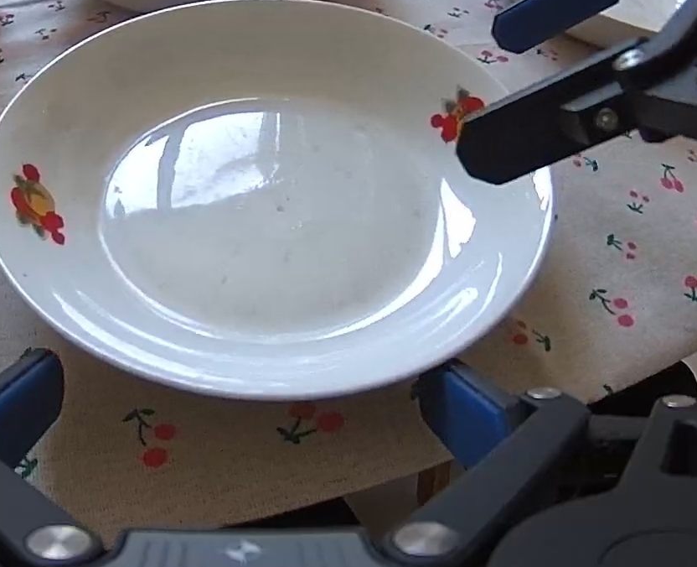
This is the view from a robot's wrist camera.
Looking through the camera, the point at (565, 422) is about 3 in away.
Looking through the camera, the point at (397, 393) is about 7 in away.
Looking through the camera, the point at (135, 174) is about 8 in away.
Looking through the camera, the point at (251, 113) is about 9 in away.
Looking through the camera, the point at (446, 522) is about 3 in away.
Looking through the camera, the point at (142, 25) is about 9 in away.
